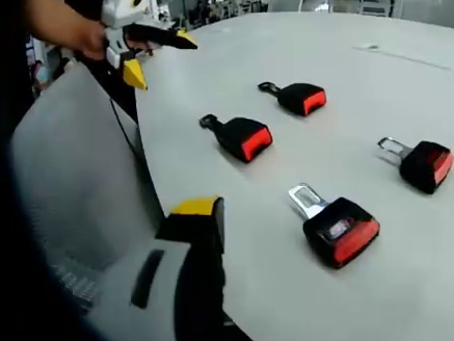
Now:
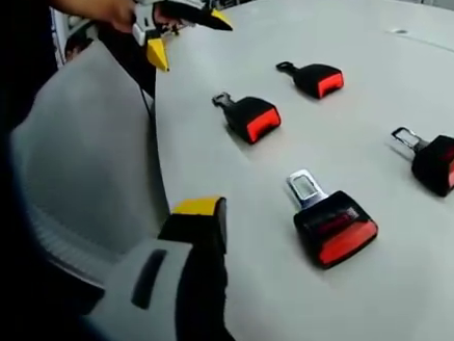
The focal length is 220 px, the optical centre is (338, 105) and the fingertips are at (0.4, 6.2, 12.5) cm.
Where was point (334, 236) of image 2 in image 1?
[343, 237]
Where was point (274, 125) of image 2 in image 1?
[267, 143]
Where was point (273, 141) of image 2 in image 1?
[268, 159]
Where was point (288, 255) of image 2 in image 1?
[301, 260]
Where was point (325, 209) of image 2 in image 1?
[332, 214]
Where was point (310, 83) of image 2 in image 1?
[295, 102]
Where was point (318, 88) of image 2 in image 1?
[303, 107]
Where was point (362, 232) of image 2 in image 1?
[367, 230]
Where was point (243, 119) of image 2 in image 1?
[237, 138]
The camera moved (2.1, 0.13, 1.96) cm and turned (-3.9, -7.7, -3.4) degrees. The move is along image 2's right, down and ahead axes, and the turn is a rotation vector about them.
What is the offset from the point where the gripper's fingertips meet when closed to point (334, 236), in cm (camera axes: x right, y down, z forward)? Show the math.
Match in image 1: (343, 237)
Lens distortion: noticeable, but triangulation still works here
Corrected for the turn = (343, 237) rotated by (3.9, 7.7, 3.4) degrees = (365, 219)
Parallax in x = 365 - 334 = 31 px
Pixels from centre = 365 - 338 = 27 px
Depth = (focal length * move right - pixels from centre * move ahead) / parallax = (220 * 2.1 - 27 * 1.96) / 31 = (462 - 52.92) / 31 = 409.08 / 31 = 13.2 cm
Right of the camera ~ -0.3 cm
Down from the camera ~ 9.0 cm
From the fingertips = (right, down, depth) - fingertips = (-0.3, 9.0, 13.2) - (0.4, 6.2, 12.5) = (-0.7, 2.8, 0.7) cm
Between the fingers? no
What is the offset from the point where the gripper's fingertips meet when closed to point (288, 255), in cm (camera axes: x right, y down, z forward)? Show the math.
Match in image 1: (301, 260)
Lens distortion: noticeable, but triangulation still works here
Corrected for the turn = (301, 260) rotated by (3.9, 7.7, 3.4) degrees = (324, 235)
Parallax in x = 324 - 288 = 36 px
Pixels from centre = 324 - 338 = -14 px
Depth = (focal length * move right - pixels from centre * move ahead) / parallax = (220 * 2.1 - (-14) * 1.96) / 36 = (462 - (-27.44)) / 36 = 489.44 / 36 = 13.6 cm
Right of the camera ~ -3.8 cm
Down from the camera ~ 11.4 cm
From the fingertips = (right, down, depth) - fingertips = (-3.8, 11.4, 13.6) - (0.4, 6.2, 12.5) = (-4.2, 5.2, 1.1) cm
Between the fingers? no
